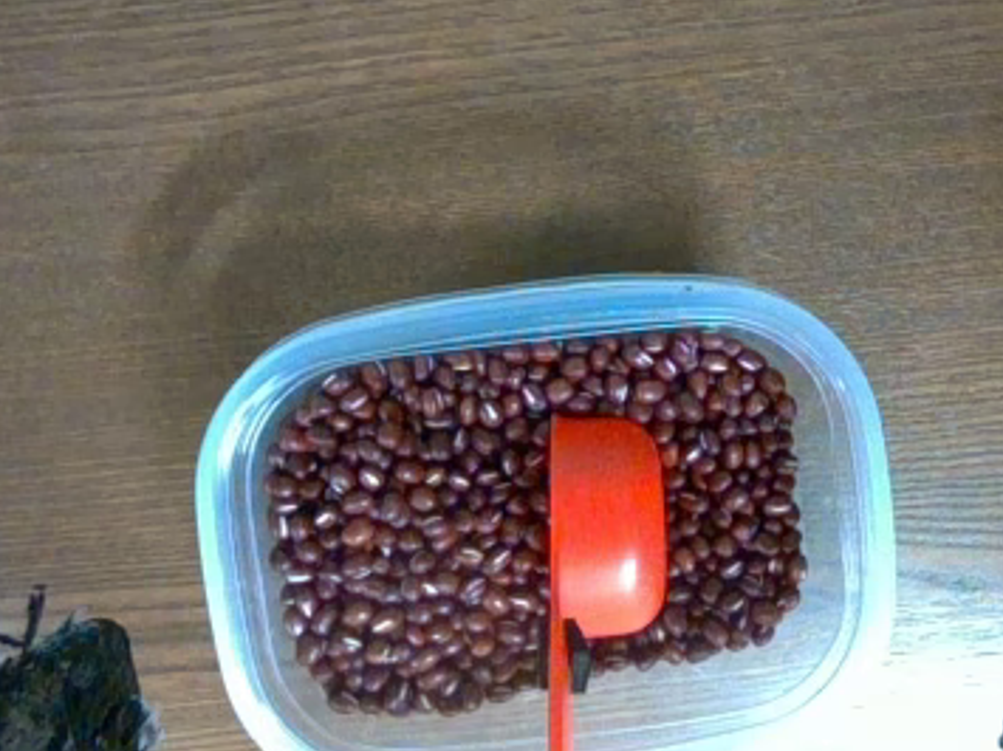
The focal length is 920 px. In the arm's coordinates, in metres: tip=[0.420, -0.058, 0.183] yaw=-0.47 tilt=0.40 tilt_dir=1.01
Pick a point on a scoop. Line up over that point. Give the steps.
Scoop: pixel (606, 455)
Where the gripper would land: (570, 473)
Offset right in the image ≈ 0.009 m
Offset up in the image ≈ 0.002 m
Image right, in the arm's axes = (cos(yaw), sin(yaw)) = (cos(-0.47), sin(-0.47)) = (0.892, -0.453)
Image up, in the arm's axes = (-sin(yaw), cos(yaw)) = (0.453, 0.892)
Move = offset right × image right + offset up × image up = 0.009 × (0.892, -0.453) + 0.002 × (0.453, 0.892) = (0.009, -0.002) m
Goal = tip + move = (0.420, -0.058) + (0.009, -0.002) = (0.429, -0.060) m
Distance to move = √(0.009² + (-0.002)²) = 0.009 m
Lined up before moving (within 0.02 m)? 0.009 < 0.02, so yes
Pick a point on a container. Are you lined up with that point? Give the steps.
Container: pixel (673, 721)
Where the gripper would land: (570, 473)
Offset right in the image ≈ 0.026 m
Offset up in the image ≈ -0.063 m
Image right, in the arm's axes = (cos(yaw), sin(yaw)) = (cos(-0.47), sin(-0.47)) = (0.892, -0.453)
Image up, in the arm's axes = (-sin(yaw), cos(yaw)) = (0.453, 0.892)
Move = offset right × image right + offset up × image up = 0.026 × (0.892, -0.453) + (-0.063) × (0.453, 0.892) = (-0.005, -0.068) m
Goal = tip + move = (0.420, -0.058) + (-0.005, -0.068) = (0.415, -0.126) m
Distance to move = √((-0.005)² + (-0.068)²) = 0.068 m
Lined up (within 0.02 m)? 0.068 ≥ 0.02, so no
